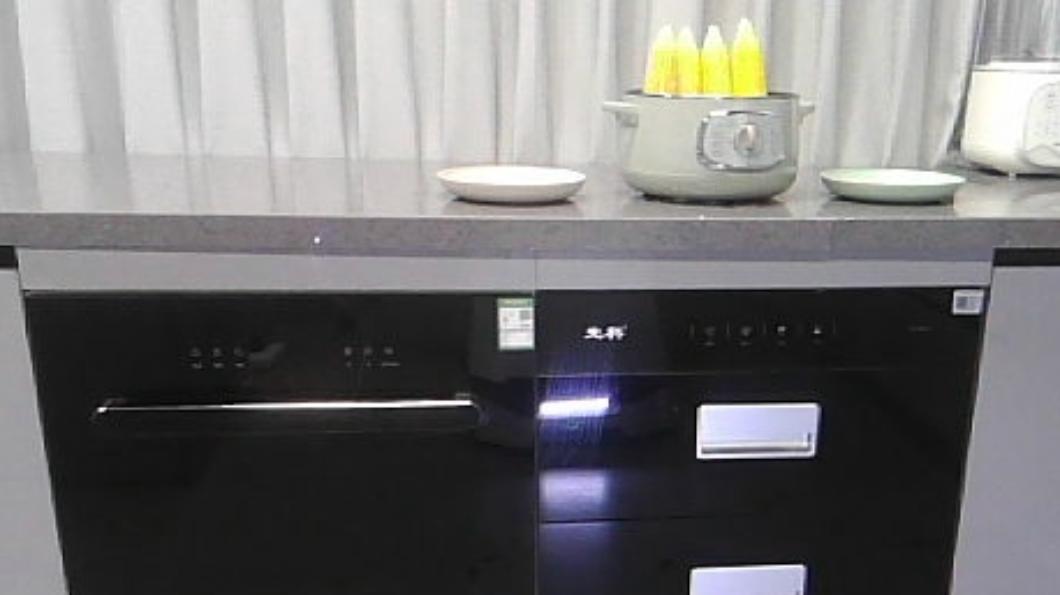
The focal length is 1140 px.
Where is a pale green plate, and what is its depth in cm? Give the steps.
Pixel: (894, 184)
Endpoints: (825, 186), (961, 186)
Size in pixels = 961 - 825 = 136 px
Real size ≈ 18.2 cm
Distance = focal length × real size / size in pixels = 1140 × 18.2 / 136 = 152.6 cm
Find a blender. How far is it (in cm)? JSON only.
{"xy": [1042, 59], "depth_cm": 189.9}
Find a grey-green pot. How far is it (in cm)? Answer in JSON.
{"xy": [704, 153], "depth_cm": 145.7}
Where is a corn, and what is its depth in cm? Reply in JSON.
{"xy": [690, 59], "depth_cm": 159.3}
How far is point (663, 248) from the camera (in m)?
1.406
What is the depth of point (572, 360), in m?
1.445
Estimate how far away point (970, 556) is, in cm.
162.6
